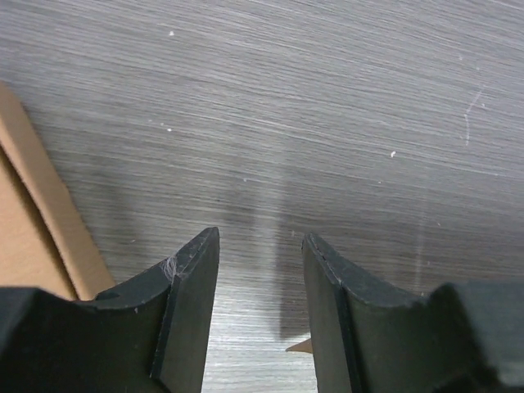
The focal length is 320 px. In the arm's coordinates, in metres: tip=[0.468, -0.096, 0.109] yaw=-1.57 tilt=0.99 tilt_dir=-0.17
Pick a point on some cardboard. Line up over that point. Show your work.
Cardboard: at (50, 253)
Going straight down, the gripper lands at: (227, 230)
Offset right in the picture ≈ -0.097 m
Offset up in the picture ≈ -0.010 m
Picture right, in the arm's axes = (cos(yaw), sin(yaw)) = (cos(-1.57), sin(-1.57)) = (0.001, -1.000)
Picture up, in the arm's axes = (-sin(yaw), cos(yaw)) = (1.000, 0.001)
Move = offset right · picture right + offset up · picture up = -0.097 · (0.001, -1.000) + (-0.010) · (1.000, 0.001) = (-0.010, 0.097) m
Goal = tip + move = (0.468, -0.096) + (-0.010, 0.097) = (0.458, 0.001) m
Distance to move = √((-0.010)² + 0.097²) = 0.098 m
Already lined up (within 0.02 m)? 0.098 ≥ 0.02, so no
